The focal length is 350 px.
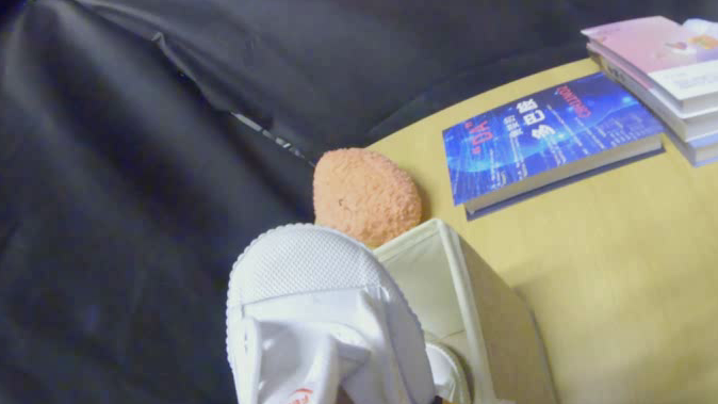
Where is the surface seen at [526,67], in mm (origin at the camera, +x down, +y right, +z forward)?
(-364, 342, 665)

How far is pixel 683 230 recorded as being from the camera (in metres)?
0.223

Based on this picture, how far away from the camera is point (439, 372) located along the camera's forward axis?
0.274 metres

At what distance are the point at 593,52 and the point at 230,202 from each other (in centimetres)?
74.6

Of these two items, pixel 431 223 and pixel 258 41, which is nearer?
pixel 431 223

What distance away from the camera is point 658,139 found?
27.5cm

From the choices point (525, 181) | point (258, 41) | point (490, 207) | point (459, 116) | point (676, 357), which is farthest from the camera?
point (258, 41)

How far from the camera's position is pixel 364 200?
1.537 ft

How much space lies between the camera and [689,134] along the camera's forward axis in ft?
0.764

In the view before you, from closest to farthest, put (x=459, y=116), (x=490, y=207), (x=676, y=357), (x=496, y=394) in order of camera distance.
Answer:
(x=496, y=394) < (x=676, y=357) < (x=490, y=207) < (x=459, y=116)

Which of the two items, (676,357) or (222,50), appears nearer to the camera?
(676,357)

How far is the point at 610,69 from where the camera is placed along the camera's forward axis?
0.374 metres

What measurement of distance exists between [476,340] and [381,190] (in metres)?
0.328

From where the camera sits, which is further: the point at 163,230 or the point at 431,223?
the point at 163,230

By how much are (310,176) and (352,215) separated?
0.456m

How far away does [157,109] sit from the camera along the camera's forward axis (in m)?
0.627

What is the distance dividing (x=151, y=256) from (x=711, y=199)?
0.795 meters

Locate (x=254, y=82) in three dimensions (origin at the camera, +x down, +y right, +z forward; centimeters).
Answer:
(-31.8, -24.4, 73.2)

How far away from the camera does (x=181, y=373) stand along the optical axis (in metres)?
0.464

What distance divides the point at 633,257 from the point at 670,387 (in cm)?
14.3

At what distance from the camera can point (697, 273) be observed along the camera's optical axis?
0.191 meters

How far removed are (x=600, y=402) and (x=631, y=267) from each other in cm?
14.5

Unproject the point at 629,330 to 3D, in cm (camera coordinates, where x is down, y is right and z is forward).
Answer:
(11.3, 22.3, 20.7)
